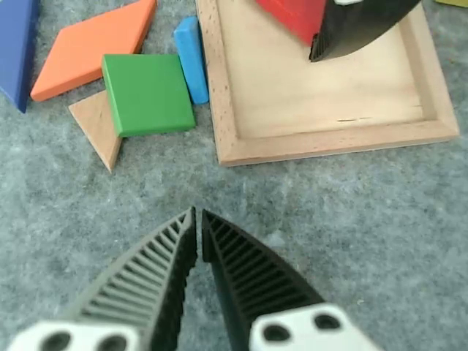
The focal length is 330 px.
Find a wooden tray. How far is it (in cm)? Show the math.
Location: (226, 109)
Edge pixels: (209, 84), (437, 57)
Span in the image = sqrt((437 - 209)^2 + (84 - 57)^2) = 230 px
Actual span: about 11.8 cm
Depth = focal length * actual span / span in the image = 330 * 11.8 / 230 = 16.9 cm
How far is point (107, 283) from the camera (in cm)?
9.0
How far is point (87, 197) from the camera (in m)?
0.146
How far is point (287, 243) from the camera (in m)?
0.151
